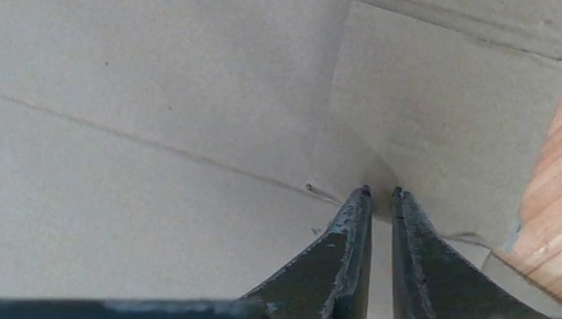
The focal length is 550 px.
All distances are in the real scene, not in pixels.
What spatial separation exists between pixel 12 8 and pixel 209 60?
63mm

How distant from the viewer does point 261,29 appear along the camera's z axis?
15.2cm

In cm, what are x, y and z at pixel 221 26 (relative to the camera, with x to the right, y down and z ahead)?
(-1.6, -3.7, 15.5)

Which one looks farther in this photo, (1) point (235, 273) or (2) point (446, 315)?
(1) point (235, 273)

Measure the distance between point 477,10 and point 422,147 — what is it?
0.038m

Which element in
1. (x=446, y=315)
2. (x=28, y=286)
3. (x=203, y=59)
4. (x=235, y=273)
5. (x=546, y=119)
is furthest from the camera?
(x=28, y=286)

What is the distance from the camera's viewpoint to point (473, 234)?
0.147 meters

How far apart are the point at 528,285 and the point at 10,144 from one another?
0.166 meters

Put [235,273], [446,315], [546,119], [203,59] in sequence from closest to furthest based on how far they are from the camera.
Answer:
[446,315]
[546,119]
[203,59]
[235,273]

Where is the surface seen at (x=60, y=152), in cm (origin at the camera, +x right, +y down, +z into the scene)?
(-6.7, -0.2, 18.8)

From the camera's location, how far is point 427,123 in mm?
141

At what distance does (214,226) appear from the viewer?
177 millimetres

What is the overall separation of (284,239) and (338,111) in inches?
1.79

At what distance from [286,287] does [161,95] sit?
99 mm

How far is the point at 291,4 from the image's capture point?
5.76 inches

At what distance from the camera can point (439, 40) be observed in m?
0.132

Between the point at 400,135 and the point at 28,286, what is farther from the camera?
the point at 28,286

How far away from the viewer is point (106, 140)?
0.181 metres

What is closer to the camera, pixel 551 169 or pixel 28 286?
pixel 551 169

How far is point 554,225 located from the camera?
0.141 meters

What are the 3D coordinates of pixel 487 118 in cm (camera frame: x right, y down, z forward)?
(5.3, -1.1, 13.5)

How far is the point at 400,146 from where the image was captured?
14.5cm

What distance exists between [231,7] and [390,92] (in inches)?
1.94
